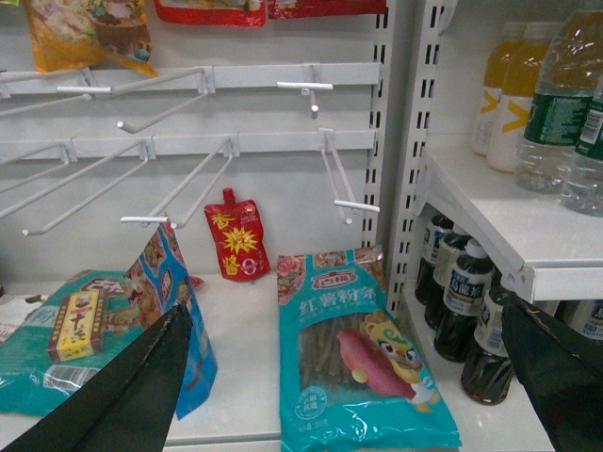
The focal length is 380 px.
Q1. End effector frame, image vertical: up or down toward the teal packet seen at (359, 390)?
a) up
b) down
A1. b) down

Q2. Give the horizontal offset in the image from the fingertips to the teal packet seen at (359, 390).
a) 53 mm to the left
b) 53 mm to the right
A2. b) 53 mm to the right

Q3. What forward advance puts the fingertips level with the dark green label seen at (558, 117)?
a) 745 mm
b) 354 mm
c) 514 mm
A3. b) 354 mm

Q4. Relative to my gripper, is the dark green label seen at (558, 117) on the left or the right?
a) left
b) right
A4. b) right

Q5. Along the approach axis only, how far from the fingertips to the teal packet seen at (359, 390)?
a) 225 mm
b) 118 mm
A5. a) 225 mm

